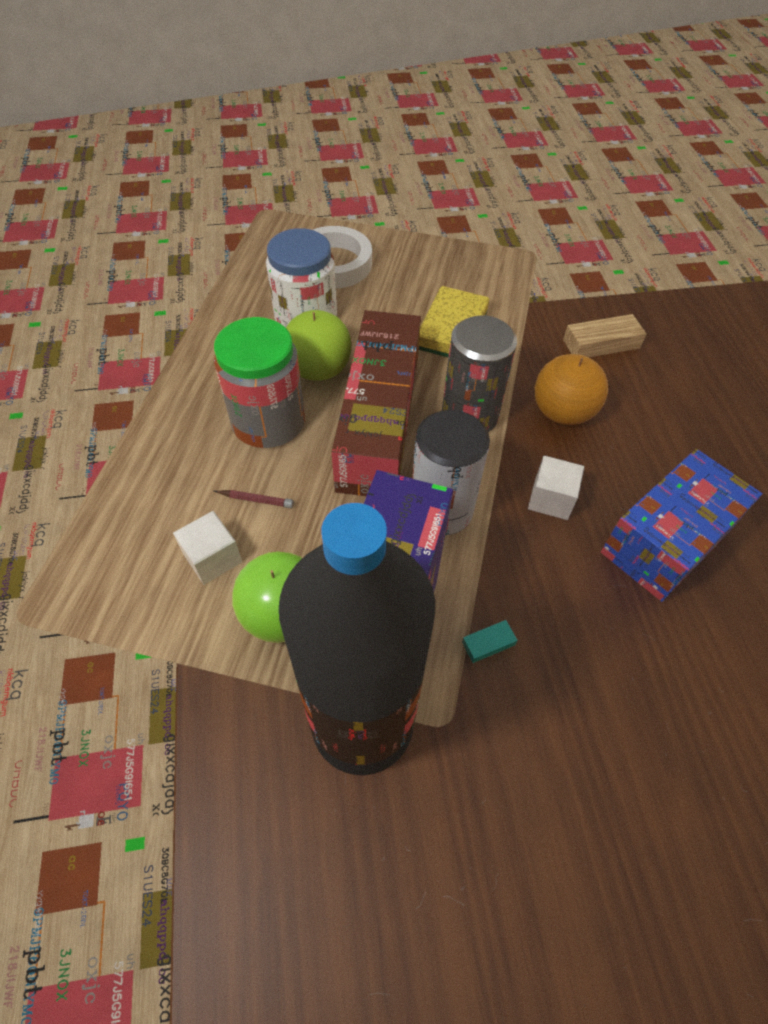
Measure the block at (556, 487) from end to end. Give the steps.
Actual size ≈ 5.5 cm
Opposite edges: (549, 514), (563, 461)
Size in the image = sqrt((563 - 549)^2 + (514 - 461)^2) = 55 px
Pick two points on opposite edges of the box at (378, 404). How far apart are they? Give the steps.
Actual size ≈ 6.7 cm
Opposite edges: (344, 399), (409, 409)
Size in the image = sqrt((409 - 344)^2 + (409 - 399)^2) = 66 px
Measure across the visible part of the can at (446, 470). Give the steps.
Actual size ≈ 6.2 cm
Opposite edges: (414, 463), (480, 479)
Size in the image = sqrt((480 - 414)^2 + (479 - 463)^2) = 68 px
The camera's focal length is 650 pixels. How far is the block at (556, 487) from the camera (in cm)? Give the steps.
Distance from the camera = focal length * actual size / size in the image = 650 * 5.5 / 55 = 65.0 cm
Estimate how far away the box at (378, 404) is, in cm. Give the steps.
Distance from the camera = focal length * actual size / size in the image = 650 * 6.7 / 66 = 66.0 cm
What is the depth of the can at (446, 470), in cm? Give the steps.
Distance from the camera = focal length * actual size / size in the image = 650 * 6.2 / 68 = 59.3 cm
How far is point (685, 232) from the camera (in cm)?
213.4
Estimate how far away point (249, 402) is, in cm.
65.5
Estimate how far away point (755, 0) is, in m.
3.060
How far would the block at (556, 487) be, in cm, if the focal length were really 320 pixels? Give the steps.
Distance from the camera = focal length * actual size / size in the image = 320 * 5.5 / 55 = 32.0 cm
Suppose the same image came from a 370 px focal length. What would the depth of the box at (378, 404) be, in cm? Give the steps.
Distance from the camera = focal length * actual size / size in the image = 370 * 6.7 / 66 = 37.6 cm
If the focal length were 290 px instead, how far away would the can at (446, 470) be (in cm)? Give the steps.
Distance from the camera = focal length * actual size / size in the image = 290 * 6.2 / 68 = 26.4 cm
